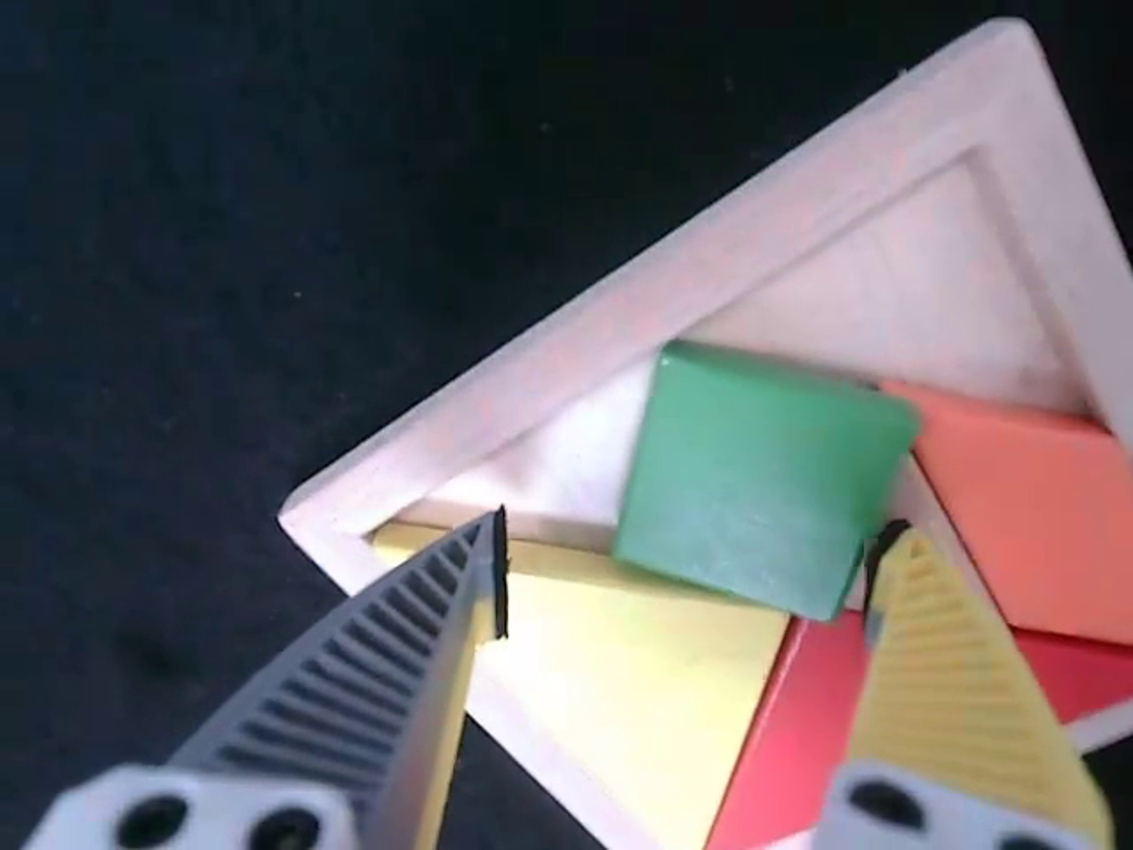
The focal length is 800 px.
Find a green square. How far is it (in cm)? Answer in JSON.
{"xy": [765, 461], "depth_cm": 12.4}
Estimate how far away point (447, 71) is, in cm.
11.2
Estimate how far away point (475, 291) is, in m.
0.125
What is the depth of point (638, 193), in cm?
11.9
